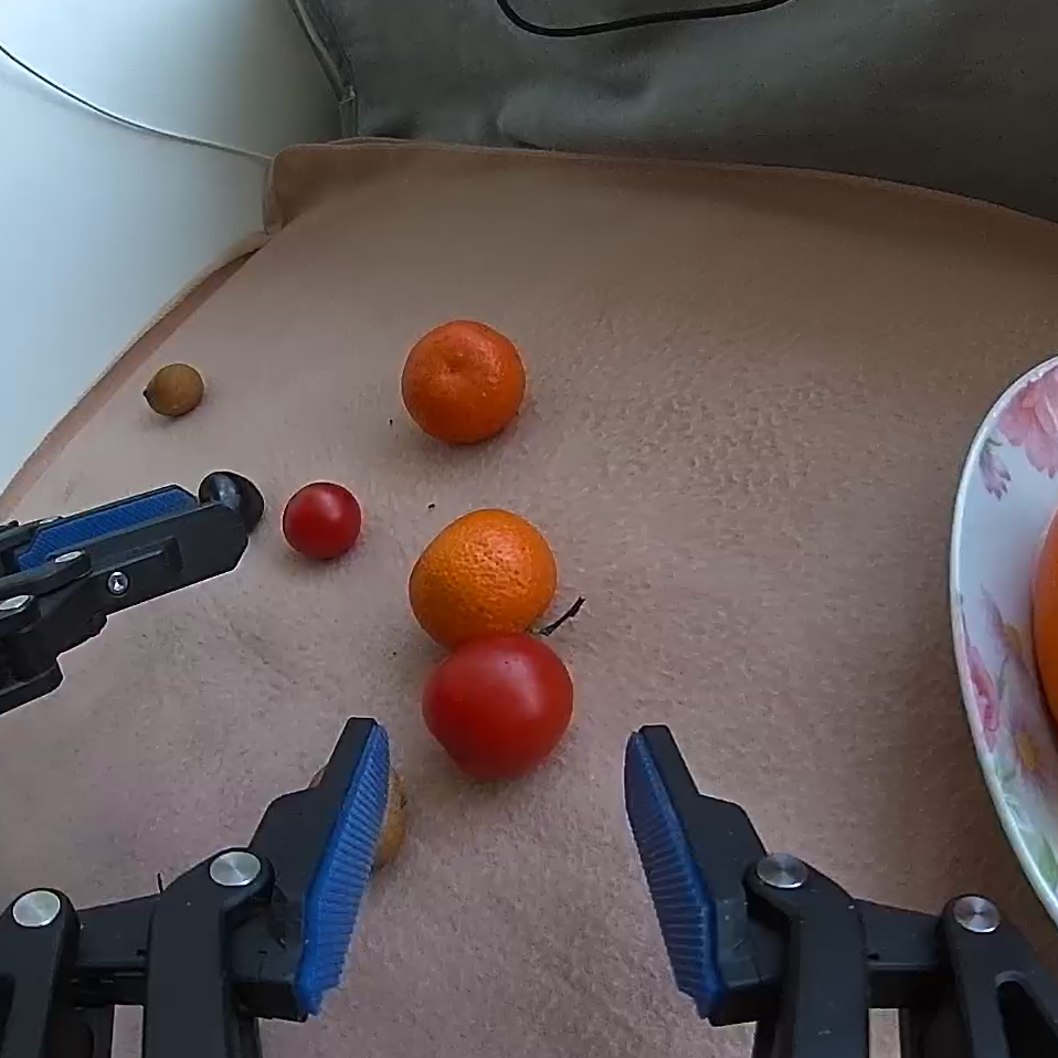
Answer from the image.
How far back from the lens is the bigger tomato in centimeters? -> approximately 14.2 centimetres
How about the bigger tomato, does it exceed 2 centimetres across? Reply YES or NO. -> YES
How far is the flowered plate from where the picture was taken in centimeters? -> approximately 13.2 centimetres
